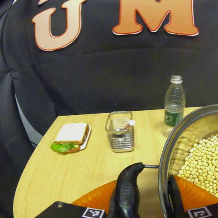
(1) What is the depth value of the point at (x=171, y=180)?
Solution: 9.3 centimetres
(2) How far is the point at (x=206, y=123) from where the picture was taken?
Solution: 14.9 centimetres
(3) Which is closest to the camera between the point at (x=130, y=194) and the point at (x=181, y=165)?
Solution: the point at (x=130, y=194)
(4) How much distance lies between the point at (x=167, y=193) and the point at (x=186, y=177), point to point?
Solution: 6.8 centimetres
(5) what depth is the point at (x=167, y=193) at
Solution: 7.9 centimetres
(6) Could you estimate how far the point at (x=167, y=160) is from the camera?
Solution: 10.8 centimetres
